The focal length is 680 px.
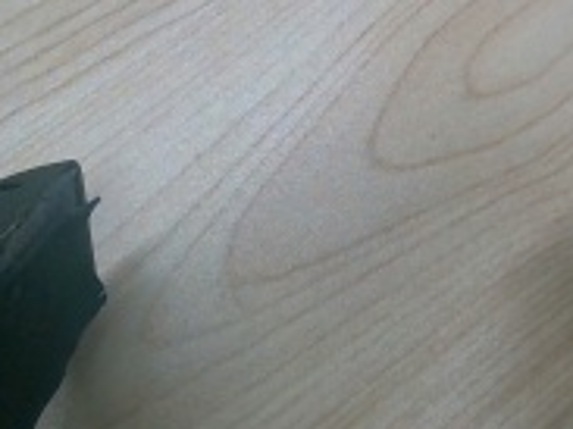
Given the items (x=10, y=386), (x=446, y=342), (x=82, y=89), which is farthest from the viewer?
(x=82, y=89)

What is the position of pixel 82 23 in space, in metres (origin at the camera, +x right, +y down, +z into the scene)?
(-0.037, -0.035, 0.127)

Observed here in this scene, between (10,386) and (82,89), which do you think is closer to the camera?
(10,386)

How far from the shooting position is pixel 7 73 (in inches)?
4.83

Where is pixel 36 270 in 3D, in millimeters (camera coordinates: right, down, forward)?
(-28, 6, 76)

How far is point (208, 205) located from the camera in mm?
111

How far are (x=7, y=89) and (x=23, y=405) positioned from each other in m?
0.07

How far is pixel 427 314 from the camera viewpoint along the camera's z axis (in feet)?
0.33

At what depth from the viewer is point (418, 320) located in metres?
0.10

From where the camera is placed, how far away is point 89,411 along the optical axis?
0.322 ft

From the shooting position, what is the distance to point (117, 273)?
0.11 metres

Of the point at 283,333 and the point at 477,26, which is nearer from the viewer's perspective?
the point at 283,333

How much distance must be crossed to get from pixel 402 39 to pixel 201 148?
1.63 inches

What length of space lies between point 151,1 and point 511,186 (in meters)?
0.07

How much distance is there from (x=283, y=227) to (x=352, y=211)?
0.037 ft

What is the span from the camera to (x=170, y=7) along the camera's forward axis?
12.7cm

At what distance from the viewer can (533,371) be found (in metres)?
0.10

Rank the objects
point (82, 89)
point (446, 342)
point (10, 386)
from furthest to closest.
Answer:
1. point (82, 89)
2. point (446, 342)
3. point (10, 386)

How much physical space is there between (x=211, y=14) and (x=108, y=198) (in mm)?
40

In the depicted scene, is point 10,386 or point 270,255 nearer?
point 10,386

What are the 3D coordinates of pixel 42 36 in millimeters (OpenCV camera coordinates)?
(-44, -33, 126)

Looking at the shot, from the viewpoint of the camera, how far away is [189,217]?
11.0cm
